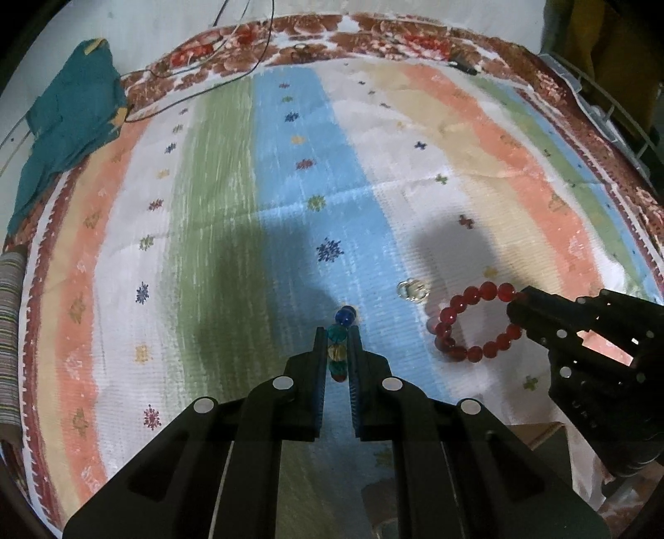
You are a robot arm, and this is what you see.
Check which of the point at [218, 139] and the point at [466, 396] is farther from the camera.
point at [218, 139]

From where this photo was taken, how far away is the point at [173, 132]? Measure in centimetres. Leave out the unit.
30.6

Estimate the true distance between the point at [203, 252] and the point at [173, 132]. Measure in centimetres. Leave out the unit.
26.8

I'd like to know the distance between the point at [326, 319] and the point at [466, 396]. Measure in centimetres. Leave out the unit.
13.1

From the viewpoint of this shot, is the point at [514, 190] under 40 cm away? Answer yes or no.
Yes.

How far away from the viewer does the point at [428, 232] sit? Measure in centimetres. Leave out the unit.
22.7

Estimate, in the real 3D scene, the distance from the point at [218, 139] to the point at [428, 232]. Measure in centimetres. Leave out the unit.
29.8

